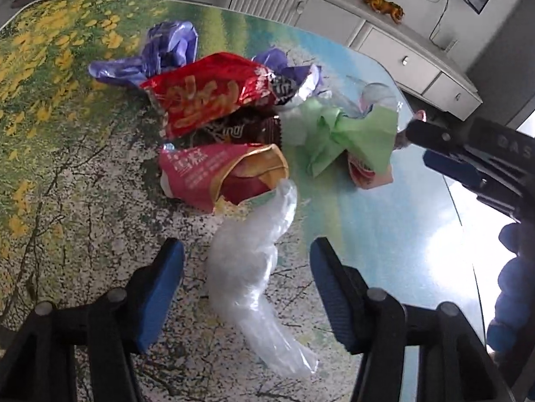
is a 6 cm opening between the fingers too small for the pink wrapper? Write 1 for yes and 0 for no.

0

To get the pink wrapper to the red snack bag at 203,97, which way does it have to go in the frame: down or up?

up

